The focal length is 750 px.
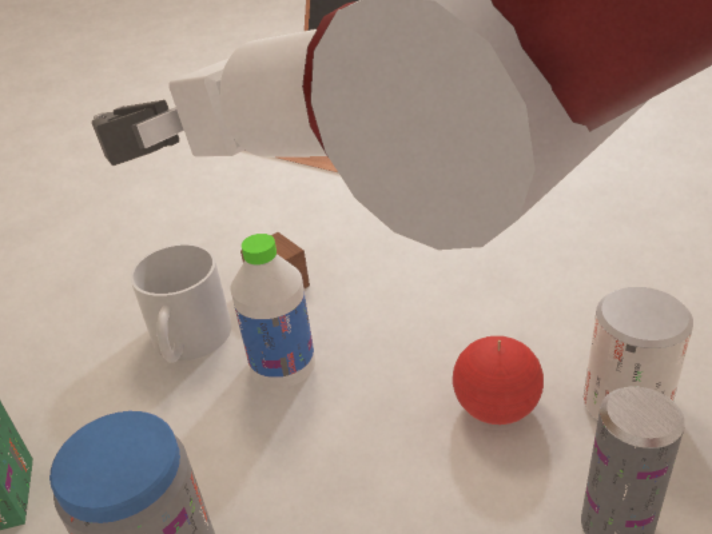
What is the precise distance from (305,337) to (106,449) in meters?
0.258

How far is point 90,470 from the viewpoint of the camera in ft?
1.549

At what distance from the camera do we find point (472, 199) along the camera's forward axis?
0.272 m

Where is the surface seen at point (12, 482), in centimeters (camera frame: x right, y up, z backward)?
(-28.7, -18.1, -61.6)

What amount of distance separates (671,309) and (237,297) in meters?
0.368

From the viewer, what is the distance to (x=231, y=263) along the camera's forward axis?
897mm

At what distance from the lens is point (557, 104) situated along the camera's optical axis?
0.822 ft

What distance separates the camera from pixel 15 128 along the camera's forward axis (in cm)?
126.0

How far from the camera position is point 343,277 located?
858 millimetres

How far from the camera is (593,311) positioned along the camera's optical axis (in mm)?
775

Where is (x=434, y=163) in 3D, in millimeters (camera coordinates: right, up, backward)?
(29, 38, -275)

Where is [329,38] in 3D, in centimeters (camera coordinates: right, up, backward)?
(-1.0, 8.4, -27.7)

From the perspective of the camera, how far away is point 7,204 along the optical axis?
3.470 feet

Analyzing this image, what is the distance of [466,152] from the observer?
26.2 centimetres
